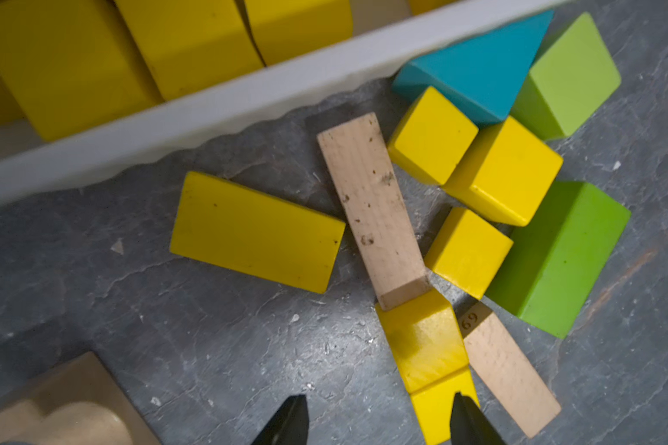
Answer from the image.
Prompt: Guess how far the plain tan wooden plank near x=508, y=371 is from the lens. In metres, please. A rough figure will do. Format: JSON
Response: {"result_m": 0.15}

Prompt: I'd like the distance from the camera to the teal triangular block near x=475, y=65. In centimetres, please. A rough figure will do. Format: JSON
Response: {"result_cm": 10}

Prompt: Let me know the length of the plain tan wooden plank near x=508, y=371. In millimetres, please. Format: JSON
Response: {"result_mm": 77}

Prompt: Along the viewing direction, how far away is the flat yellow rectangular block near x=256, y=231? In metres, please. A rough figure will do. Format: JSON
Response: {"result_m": 0.11}

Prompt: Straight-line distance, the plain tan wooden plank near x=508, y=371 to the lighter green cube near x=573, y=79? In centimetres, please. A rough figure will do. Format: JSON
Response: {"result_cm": 12}

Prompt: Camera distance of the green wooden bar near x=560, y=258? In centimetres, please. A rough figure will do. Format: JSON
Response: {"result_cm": 12}

